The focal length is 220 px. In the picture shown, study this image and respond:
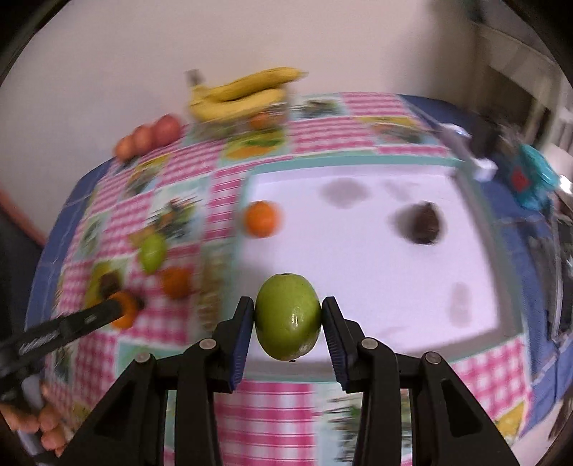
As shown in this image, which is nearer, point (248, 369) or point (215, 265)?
point (248, 369)

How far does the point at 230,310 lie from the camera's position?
18.5 centimetres

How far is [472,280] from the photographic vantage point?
0.168 meters

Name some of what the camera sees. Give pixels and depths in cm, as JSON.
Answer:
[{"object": "dark brown fruit", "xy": [424, 224], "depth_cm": 18.0}, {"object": "green fruit", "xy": [287, 317], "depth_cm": 8.6}]

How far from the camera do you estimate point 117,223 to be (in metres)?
0.317

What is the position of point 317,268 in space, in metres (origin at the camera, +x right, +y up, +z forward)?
(0.030, -0.021, 0.210)

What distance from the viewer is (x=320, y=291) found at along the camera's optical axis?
19.9 centimetres

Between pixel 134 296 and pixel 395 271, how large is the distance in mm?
293

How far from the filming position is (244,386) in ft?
0.550

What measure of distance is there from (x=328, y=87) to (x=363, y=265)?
42.8 cm

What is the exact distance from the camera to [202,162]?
1.094 feet

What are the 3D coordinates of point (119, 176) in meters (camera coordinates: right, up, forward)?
(-0.407, 0.170, 0.404)

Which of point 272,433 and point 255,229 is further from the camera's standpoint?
point 255,229

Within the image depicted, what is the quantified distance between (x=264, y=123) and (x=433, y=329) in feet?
1.267

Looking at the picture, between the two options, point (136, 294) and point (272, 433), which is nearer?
point (272, 433)

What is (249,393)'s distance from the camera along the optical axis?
0.536ft

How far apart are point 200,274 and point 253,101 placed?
28.8 cm

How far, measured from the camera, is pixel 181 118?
450 millimetres
